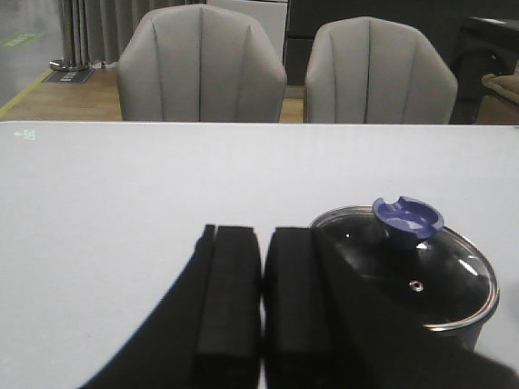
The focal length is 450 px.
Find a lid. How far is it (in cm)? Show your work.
Pixel: (441, 277)
Edge pixels: (346, 207), (489, 315)
Size in pixels = √((489 - 346)² + (315 - 207)²) = 179 px
Real size ≈ 16.6 cm
Depth = focal length × real size / size in pixels = 450 × 16.6 / 179 = 41.7 cm
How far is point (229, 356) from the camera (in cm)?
7.4
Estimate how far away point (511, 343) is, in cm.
44.2
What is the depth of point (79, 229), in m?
0.56
